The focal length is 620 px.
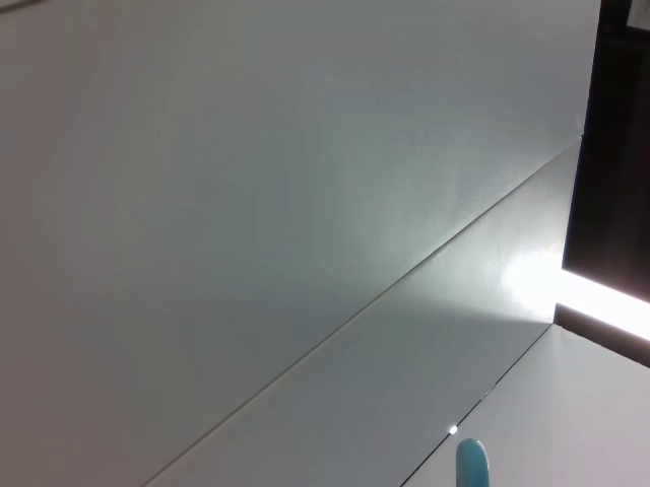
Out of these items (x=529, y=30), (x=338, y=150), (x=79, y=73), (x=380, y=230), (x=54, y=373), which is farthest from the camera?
(x=529, y=30)

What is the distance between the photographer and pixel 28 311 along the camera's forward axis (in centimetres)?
41.9

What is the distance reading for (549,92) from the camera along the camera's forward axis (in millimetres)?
900

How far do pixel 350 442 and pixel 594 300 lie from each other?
2.83 metres

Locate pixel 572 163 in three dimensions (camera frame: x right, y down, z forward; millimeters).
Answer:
(439, -142, 1076)

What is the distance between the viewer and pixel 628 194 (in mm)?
3267

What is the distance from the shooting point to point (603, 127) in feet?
10.78

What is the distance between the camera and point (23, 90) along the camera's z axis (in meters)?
0.37

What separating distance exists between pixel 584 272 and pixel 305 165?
3.38 metres

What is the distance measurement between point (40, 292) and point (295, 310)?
271mm

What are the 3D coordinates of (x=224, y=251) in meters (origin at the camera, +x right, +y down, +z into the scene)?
(-0.080, 0.004, 0.529)

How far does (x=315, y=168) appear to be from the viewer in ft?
1.89

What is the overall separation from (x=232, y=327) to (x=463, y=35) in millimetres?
407

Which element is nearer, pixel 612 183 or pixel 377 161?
pixel 377 161

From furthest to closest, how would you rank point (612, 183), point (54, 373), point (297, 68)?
point (612, 183) > point (297, 68) > point (54, 373)

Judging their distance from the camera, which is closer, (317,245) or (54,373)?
(54,373)

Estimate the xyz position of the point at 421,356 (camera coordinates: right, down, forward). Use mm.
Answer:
(151, 161, 898)

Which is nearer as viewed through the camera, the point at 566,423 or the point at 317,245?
the point at 317,245

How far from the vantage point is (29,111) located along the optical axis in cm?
37.3

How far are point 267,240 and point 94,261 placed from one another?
0.17m

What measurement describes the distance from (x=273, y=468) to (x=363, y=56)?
45.8 cm

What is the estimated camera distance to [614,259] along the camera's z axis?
11.164 feet

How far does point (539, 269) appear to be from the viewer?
1.14m
